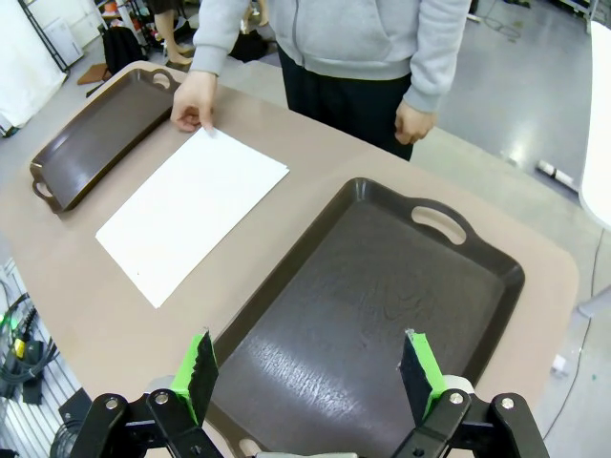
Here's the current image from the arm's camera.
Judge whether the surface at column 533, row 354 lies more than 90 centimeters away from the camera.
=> Nope
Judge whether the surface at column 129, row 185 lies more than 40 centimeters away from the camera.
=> Yep
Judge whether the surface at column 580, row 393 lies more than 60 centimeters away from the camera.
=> Yep
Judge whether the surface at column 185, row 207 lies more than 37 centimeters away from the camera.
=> Yep
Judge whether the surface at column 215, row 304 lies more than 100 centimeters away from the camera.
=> Nope
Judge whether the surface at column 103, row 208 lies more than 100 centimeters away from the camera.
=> Nope
